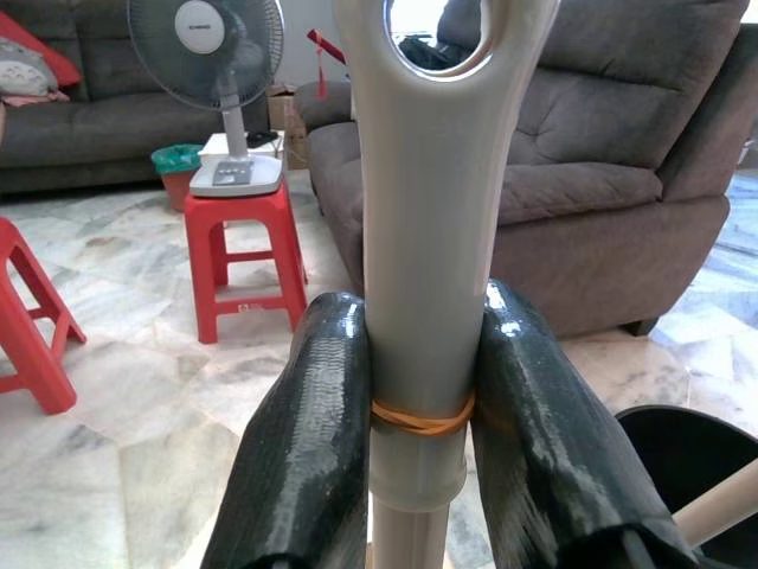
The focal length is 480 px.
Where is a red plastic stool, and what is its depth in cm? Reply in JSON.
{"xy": [206, 213], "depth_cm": 119.1}
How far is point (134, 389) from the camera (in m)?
1.212
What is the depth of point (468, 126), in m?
0.061
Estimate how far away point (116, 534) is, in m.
0.895
